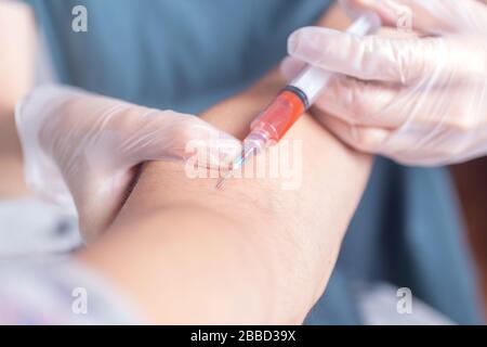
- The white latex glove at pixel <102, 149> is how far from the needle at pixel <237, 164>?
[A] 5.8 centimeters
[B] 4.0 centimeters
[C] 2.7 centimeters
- A
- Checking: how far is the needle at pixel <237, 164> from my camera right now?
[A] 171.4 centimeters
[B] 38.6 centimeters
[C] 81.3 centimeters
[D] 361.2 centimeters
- B
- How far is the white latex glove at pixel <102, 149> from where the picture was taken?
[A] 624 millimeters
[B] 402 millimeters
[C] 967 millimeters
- B
